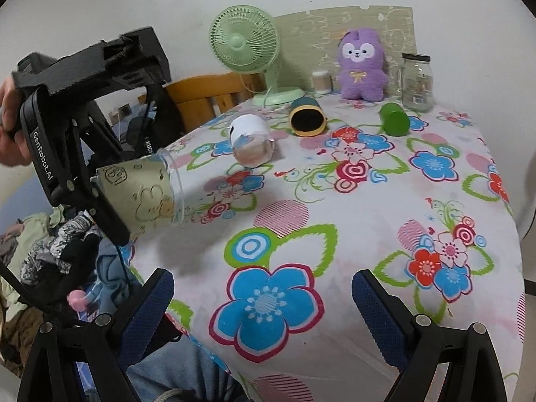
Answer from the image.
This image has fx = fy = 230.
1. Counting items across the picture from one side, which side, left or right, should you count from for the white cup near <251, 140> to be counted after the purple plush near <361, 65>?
right
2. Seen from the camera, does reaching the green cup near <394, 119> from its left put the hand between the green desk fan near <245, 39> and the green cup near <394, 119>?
yes
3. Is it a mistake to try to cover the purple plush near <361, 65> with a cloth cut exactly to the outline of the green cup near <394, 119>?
yes
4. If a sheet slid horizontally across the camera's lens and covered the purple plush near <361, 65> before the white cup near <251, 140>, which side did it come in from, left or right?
right
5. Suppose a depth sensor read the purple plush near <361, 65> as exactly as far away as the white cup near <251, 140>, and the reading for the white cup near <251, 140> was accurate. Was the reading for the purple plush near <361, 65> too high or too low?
too low
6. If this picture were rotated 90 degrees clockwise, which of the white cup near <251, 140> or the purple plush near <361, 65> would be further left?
the white cup
